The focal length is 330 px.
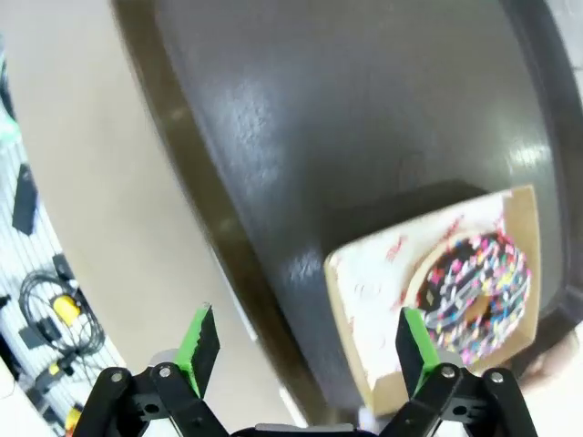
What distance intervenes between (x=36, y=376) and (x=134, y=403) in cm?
94.2

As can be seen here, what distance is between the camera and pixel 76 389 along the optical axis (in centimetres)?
65.7

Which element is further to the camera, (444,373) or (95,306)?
(95,306)

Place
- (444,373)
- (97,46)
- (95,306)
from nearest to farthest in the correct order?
(444,373) → (97,46) → (95,306)

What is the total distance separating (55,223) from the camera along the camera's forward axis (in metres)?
0.415

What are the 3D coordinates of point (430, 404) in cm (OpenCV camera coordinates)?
(3.8, 4.9, 7.6)

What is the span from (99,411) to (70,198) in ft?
1.449

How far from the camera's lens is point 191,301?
1.489 ft

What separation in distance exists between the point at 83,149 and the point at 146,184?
0.114 m

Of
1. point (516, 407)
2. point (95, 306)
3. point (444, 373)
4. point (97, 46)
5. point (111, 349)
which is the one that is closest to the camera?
point (516, 407)

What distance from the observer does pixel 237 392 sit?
0.501 m

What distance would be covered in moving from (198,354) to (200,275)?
0.346 meters

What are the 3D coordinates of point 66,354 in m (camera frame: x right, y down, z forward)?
(-0.544, 0.304, 0.618)

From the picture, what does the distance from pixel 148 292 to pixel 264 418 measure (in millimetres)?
301

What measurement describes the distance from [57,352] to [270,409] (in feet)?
1.794

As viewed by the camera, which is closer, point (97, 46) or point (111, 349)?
point (97, 46)

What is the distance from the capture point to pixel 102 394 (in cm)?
7.9

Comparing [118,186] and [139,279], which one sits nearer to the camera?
[118,186]

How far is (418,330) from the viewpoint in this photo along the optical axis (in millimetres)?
117

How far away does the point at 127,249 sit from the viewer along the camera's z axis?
43.1cm

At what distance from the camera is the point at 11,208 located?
0.544 meters

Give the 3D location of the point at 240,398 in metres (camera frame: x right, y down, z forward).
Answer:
(-0.089, 0.289, 0.505)

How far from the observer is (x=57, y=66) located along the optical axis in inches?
13.97
